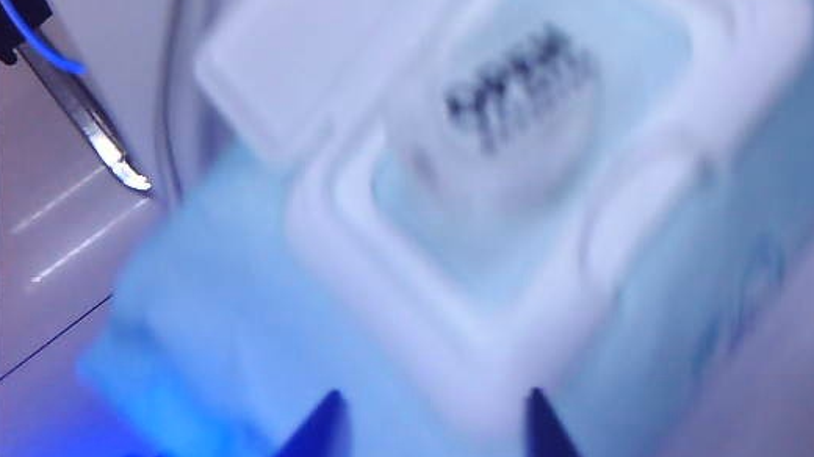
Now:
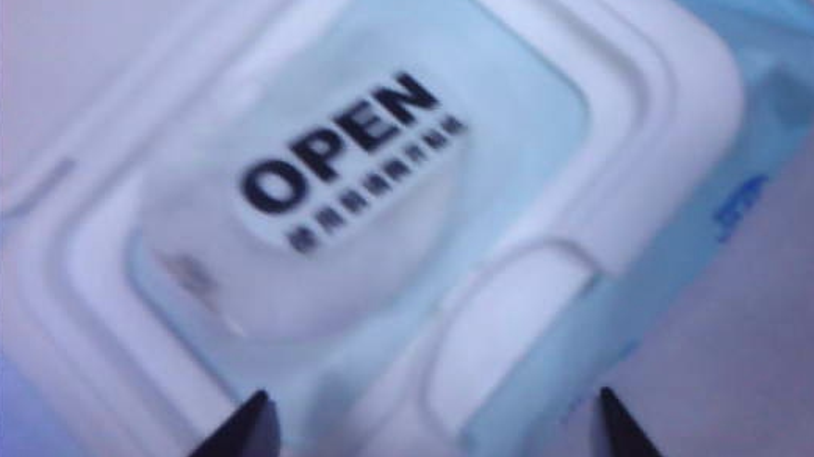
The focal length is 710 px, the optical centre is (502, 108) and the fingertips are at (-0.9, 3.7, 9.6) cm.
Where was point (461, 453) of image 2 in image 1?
[614, 303]
